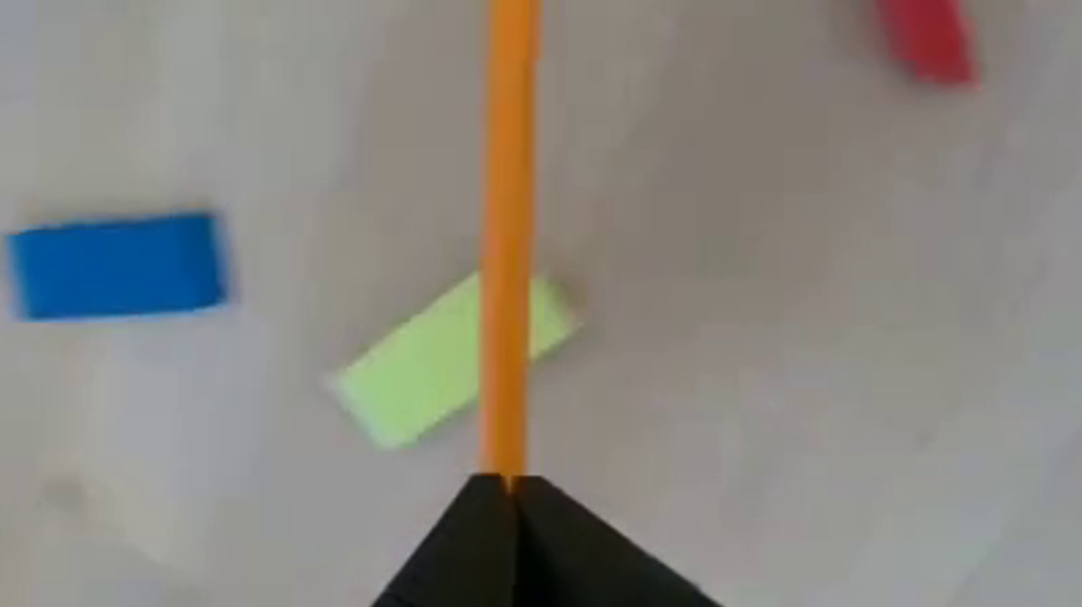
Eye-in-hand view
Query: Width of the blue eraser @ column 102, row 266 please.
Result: around 21 millimeters
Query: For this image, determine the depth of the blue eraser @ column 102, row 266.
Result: around 197 millimeters
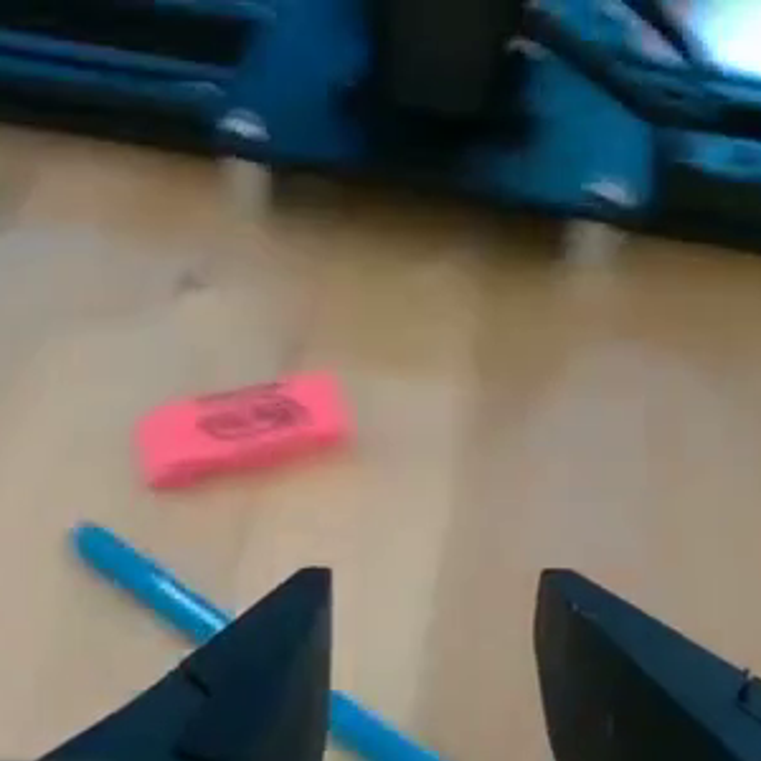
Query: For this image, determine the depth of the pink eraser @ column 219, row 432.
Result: around 199 millimeters
